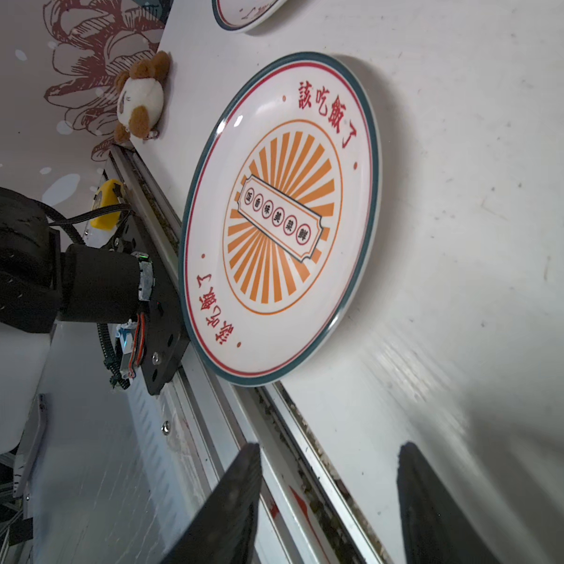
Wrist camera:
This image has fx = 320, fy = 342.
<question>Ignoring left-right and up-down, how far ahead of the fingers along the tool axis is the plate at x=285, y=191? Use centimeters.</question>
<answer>13.1cm</answer>
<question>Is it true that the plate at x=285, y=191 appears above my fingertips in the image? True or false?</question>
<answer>true</answer>
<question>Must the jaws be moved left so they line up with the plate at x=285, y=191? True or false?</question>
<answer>true</answer>
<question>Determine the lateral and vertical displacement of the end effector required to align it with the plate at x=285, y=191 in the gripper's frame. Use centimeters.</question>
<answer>2.4cm to the left and 4.5cm up</answer>
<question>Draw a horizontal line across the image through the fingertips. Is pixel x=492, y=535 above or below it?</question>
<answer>below</answer>
